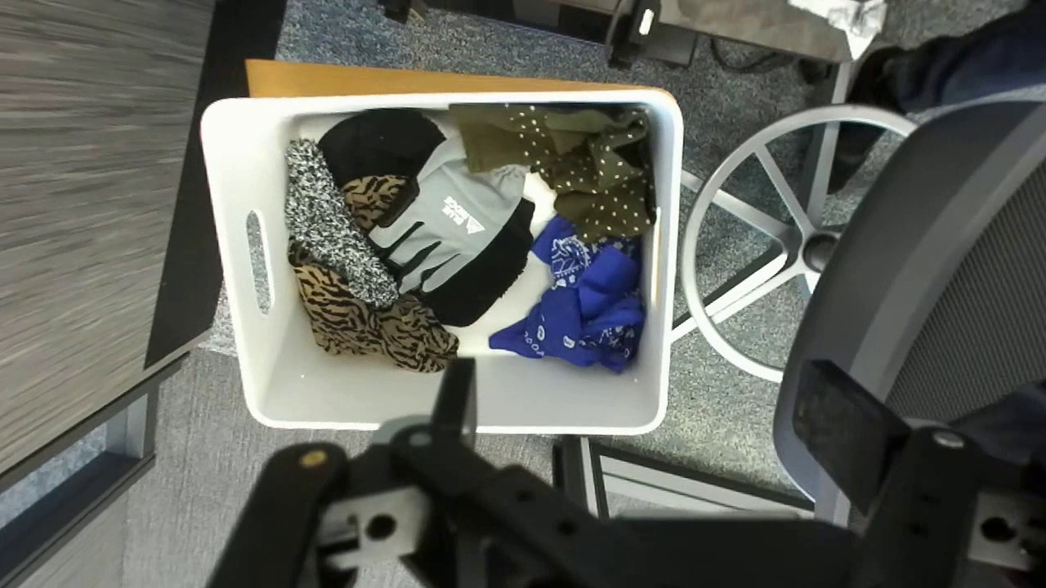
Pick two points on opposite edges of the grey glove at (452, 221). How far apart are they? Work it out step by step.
Physical span ≈ 8.8 cm
Edges: (417, 194), (485, 248)
Apparent span = √((485 - 417)² + (248 - 194)²) = 87 px
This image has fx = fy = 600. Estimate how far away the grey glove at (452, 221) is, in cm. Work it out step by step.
Depth = focal length × physical span / apparent span = 600 × 8.8 / 87 = 60.7 cm
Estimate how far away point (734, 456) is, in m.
1.50
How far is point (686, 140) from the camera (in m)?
1.27
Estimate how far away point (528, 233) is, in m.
0.63
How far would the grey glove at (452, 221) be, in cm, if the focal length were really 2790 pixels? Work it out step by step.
Depth = focal length × physical span / apparent span = 2790 × 8.8 / 87 = 282.2 cm
